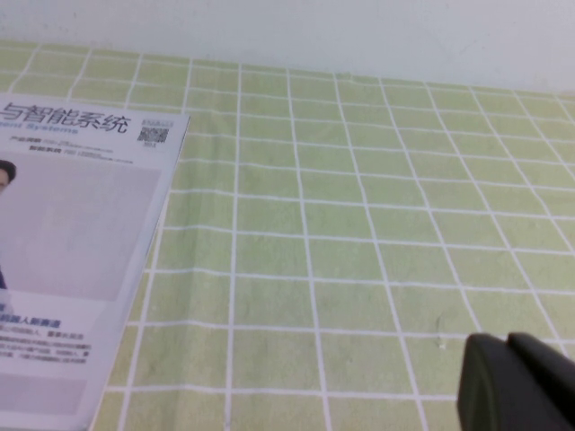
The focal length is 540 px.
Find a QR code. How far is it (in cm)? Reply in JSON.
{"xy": [148, 134], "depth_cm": 44.3}
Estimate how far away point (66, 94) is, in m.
0.471
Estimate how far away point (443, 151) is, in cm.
49.3
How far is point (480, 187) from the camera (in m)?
0.456
